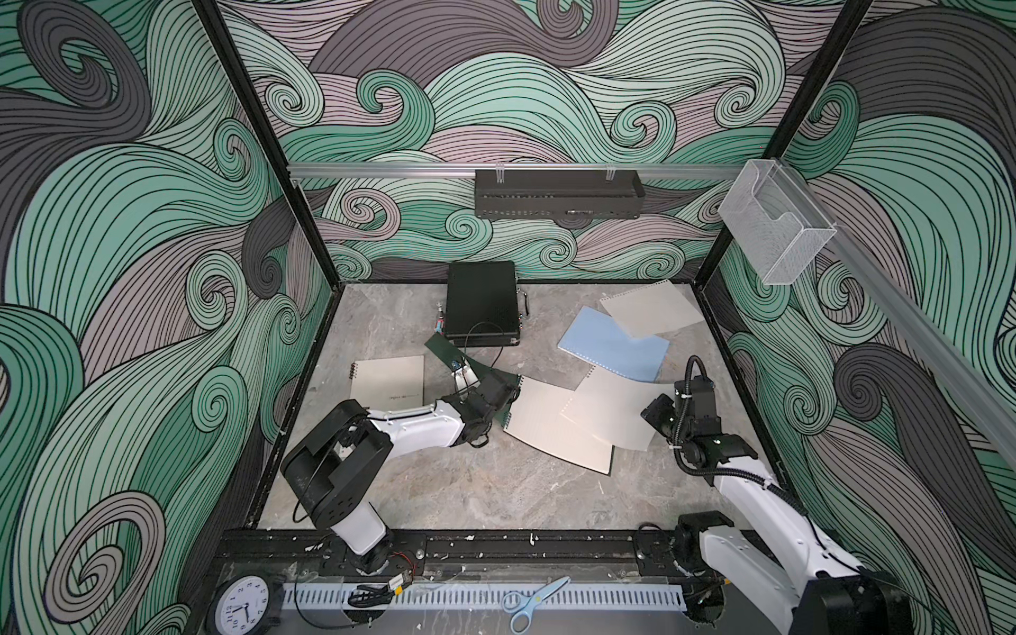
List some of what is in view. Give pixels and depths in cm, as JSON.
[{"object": "torn lined paper page", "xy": [647, 311], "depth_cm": 116.8}, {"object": "black hard case", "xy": [481, 300], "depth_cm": 113.5}]
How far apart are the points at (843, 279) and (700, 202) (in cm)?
40.7
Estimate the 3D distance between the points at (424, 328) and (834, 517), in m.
1.032
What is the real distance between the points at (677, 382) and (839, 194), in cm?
51.9
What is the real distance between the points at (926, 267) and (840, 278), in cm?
15.5
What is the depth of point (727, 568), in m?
0.578
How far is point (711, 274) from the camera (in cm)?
122.4
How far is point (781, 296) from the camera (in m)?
0.932
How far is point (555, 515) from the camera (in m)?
0.799
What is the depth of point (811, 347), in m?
0.845
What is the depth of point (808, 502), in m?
0.844
